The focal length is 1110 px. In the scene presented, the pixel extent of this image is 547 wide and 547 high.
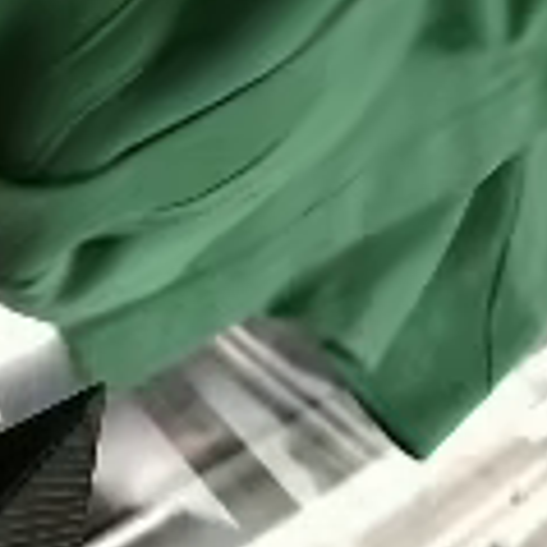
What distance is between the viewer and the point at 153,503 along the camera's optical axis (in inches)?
13.44

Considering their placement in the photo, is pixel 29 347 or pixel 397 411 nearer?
pixel 29 347

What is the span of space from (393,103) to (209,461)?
12.6cm

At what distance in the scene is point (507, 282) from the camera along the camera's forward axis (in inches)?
16.26

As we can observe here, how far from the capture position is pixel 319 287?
13.55 inches

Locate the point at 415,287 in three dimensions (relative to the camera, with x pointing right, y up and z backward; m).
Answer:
(0.048, -0.005, -0.373)

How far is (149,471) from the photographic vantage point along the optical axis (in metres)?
0.33

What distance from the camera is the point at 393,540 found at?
0.48 m

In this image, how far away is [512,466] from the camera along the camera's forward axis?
21.05 inches

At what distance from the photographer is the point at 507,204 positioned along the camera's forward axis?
39.4 cm

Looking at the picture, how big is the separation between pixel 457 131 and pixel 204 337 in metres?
0.11

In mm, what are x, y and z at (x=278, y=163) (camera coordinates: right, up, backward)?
(1, 29, -289)

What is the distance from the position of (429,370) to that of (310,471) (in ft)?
0.19

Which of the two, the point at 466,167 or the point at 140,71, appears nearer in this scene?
the point at 140,71

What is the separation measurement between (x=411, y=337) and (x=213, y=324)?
0.370 feet

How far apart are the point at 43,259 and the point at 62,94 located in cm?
3.9

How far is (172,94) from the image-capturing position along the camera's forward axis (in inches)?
9.93

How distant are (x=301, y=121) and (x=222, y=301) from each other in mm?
55

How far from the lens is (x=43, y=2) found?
0.22 metres

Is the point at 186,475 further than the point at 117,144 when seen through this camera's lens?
Yes

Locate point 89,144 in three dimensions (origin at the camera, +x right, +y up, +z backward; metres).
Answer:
(-0.040, 0.028, -0.244)
